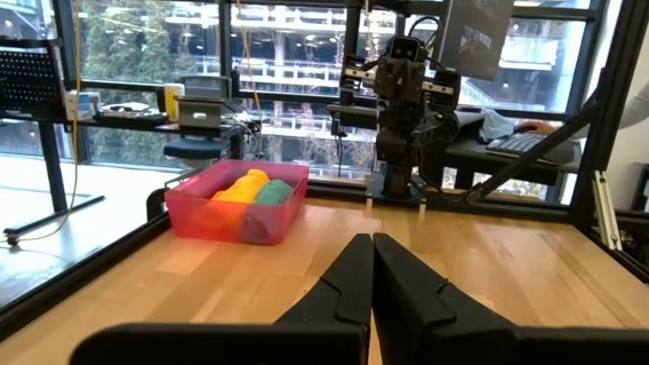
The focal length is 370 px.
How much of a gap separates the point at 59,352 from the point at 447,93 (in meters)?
0.580

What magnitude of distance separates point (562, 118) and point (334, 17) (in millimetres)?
2165

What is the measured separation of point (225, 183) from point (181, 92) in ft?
5.520

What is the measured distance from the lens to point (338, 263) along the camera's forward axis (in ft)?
0.269

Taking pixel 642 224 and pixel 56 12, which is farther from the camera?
pixel 56 12

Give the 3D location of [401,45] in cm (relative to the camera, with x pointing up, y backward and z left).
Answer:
(22.9, -61.5, -12.9)

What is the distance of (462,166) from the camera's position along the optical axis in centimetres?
106.3

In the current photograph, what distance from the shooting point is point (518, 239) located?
24.31 inches

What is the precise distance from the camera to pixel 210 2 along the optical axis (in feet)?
10.623

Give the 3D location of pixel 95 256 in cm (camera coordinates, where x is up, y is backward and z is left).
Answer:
(-9.2, -46.3, 28.2)

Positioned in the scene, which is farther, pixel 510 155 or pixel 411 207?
pixel 510 155

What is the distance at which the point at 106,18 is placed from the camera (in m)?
3.366

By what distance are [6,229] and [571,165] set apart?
315.3 cm

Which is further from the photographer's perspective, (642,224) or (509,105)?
(509,105)

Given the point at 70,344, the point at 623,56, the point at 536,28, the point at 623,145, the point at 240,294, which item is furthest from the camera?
the point at 536,28

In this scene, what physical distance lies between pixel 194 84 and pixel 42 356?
2.125 meters

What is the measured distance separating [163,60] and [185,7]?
1.658ft

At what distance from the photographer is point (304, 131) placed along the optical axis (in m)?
3.435

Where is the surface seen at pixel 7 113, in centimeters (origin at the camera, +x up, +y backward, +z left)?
(38.8, -215.9, 179.7)

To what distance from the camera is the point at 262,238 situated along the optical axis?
21.75 inches

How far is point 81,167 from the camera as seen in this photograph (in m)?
3.683

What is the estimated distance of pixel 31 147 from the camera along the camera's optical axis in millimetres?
3633

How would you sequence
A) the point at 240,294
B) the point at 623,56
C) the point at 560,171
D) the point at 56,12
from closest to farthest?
the point at 240,294, the point at 623,56, the point at 560,171, the point at 56,12
